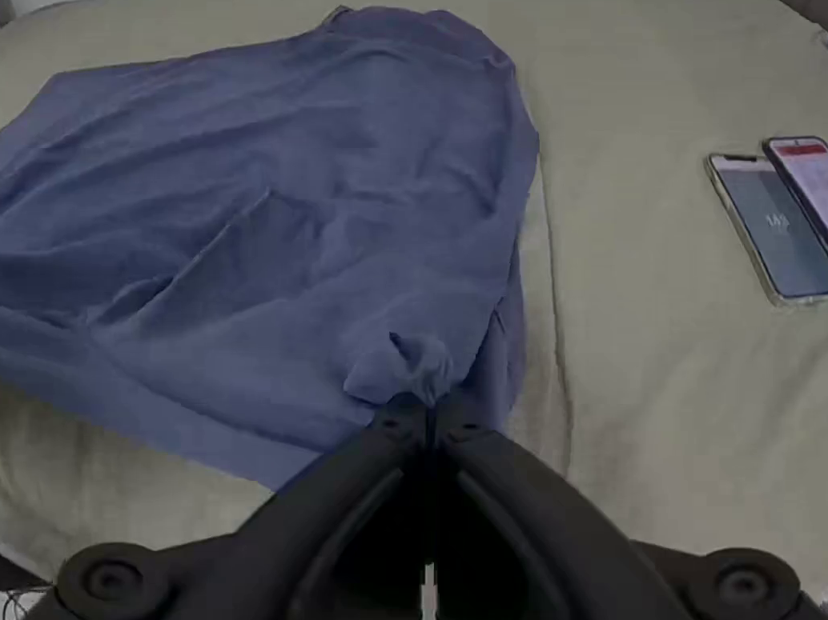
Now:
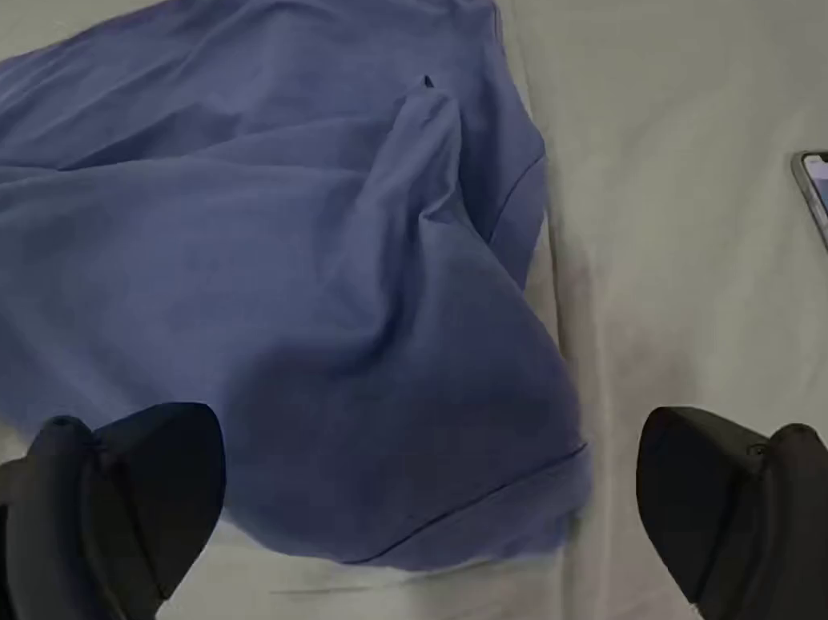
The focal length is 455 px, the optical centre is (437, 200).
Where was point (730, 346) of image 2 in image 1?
[653, 245]
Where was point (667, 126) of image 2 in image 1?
[620, 138]
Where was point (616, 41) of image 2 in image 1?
[593, 92]
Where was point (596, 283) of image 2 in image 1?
[571, 209]
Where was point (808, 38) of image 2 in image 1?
[735, 92]
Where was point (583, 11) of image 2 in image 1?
[573, 74]
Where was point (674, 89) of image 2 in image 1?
[628, 120]
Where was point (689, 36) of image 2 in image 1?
[643, 91]
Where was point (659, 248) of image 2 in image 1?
[609, 196]
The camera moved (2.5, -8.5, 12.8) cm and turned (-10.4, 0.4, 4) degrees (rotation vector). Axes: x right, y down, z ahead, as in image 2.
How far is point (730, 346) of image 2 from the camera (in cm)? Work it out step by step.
In image 1: (653, 245)
Lens distortion: too large to triangulate
Depth by eye ≈ 14.4 cm
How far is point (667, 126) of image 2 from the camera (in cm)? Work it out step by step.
In image 1: (620, 138)
Lens distortion: too large to triangulate
Depth by eye ≈ 20.9 cm
